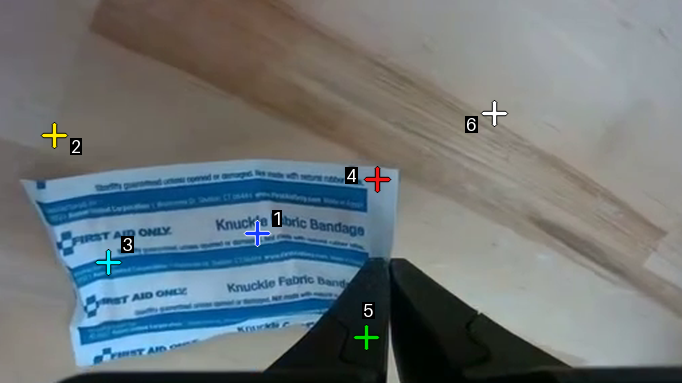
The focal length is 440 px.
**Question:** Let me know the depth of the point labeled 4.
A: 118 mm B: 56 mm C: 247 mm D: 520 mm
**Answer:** A

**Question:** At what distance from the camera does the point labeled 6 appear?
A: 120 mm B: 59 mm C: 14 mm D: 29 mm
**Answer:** A

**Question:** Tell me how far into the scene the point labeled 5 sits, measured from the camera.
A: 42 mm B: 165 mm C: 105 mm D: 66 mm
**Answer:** D

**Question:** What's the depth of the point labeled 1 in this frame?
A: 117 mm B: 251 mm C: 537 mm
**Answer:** A

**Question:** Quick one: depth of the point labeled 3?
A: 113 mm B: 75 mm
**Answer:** A

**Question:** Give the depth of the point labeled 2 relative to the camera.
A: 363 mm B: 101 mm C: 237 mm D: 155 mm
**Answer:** B

